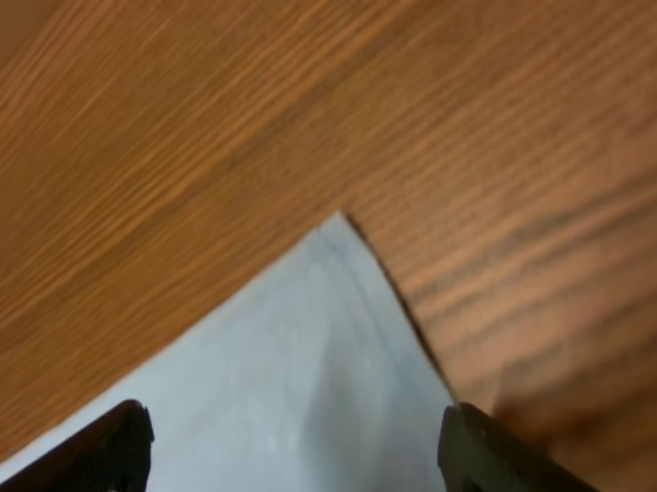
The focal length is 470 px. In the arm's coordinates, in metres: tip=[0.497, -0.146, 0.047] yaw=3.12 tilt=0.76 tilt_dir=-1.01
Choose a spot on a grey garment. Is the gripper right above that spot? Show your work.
Grey garment: pixel (293, 395)
Going straight down, the gripper lands at: (377, 400)
Gap right in the image ≈ -0.029 m
Gap up in the image ≈ -0.001 m
Image right, in the arm's axes = (cos(yaw), sin(yaw)) = (cos(3.12), sin(3.12)) = (-1.000, 0.022)
Image up, in the arm's axes = (-sin(yaw), cos(yaw)) = (-0.022, -1.000)
Move = gap right × image right + gap up × image up = -0.029 × (-1.000, 0.022) + (-0.001) × (-0.022, -1.000) = (0.029, 0.000) m
Goal = tip + move = (0.497, -0.146) + (0.029, 0.000) = (0.526, -0.146) m
Distance to move = √(0.029² + 0.000²) = 0.029 m
Lined up (within 0.02 m)? 0.029 ≥ 0.02, so no
